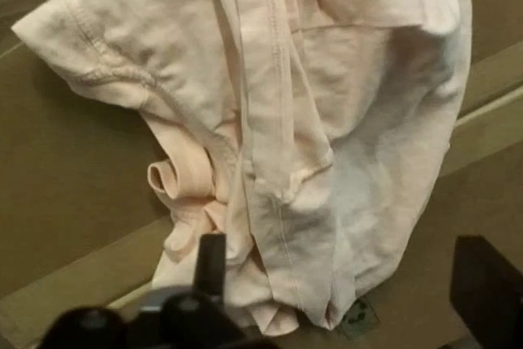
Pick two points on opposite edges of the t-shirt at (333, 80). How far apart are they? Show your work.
Physical size ≈ 20.9 cm
Endpoints: (148, 181), (472, 6)
Apparent size = sqrt((472 - 148)^2 + (181 - 6)^2) = 368 px
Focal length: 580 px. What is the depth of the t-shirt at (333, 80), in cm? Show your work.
Distance from the camera = focal length * physical size / apparent size = 580 * 20.9 / 368 = 32.9 cm
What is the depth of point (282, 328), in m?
0.407
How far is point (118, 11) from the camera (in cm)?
29.9
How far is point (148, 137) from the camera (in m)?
0.364
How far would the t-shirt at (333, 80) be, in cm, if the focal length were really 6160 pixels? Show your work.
Distance from the camera = focal length * physical size / apparent size = 6160 * 20.9 / 368 = 349.8 cm
